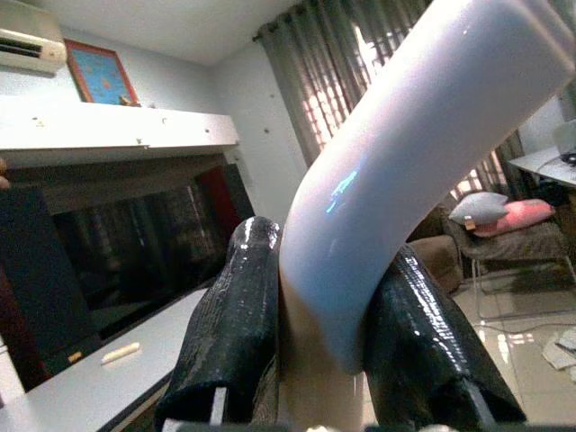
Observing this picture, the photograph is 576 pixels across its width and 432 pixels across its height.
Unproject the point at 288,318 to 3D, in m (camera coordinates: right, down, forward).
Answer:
(0.000, 0.021, 0.074)

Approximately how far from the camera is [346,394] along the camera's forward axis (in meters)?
0.079

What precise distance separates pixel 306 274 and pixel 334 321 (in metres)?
0.010

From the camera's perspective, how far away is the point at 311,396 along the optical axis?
75mm

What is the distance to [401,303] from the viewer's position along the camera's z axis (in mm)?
61

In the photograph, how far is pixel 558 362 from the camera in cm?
116.3

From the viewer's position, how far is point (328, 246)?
0.214ft

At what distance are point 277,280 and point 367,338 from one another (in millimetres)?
20

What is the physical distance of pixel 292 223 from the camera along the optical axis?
0.074 m

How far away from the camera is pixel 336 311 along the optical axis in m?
0.068

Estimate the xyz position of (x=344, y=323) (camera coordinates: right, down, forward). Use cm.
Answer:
(1.0, 2.1, 6.8)

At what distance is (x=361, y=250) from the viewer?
65 mm

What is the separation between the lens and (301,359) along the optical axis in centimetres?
7.2

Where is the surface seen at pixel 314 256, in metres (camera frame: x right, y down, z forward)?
(0.005, 0.008, 0.067)

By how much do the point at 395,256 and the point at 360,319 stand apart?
13 mm
